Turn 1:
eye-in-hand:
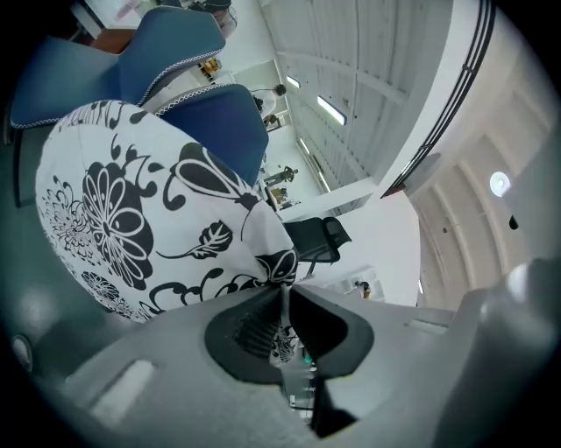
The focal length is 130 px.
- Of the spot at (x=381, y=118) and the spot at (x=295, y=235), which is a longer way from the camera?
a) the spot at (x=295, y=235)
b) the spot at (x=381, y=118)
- b
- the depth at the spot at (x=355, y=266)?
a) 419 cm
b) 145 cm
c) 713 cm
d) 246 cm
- d
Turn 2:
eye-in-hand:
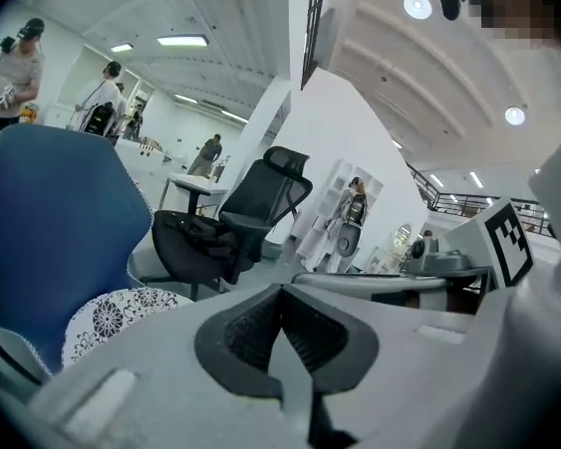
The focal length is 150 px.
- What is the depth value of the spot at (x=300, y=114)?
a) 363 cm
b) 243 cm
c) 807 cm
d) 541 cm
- b
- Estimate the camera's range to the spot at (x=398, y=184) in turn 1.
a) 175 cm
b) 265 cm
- b
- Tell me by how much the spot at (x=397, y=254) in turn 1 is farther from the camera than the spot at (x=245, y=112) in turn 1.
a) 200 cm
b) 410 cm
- a
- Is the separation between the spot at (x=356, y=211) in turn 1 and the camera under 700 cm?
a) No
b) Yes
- b
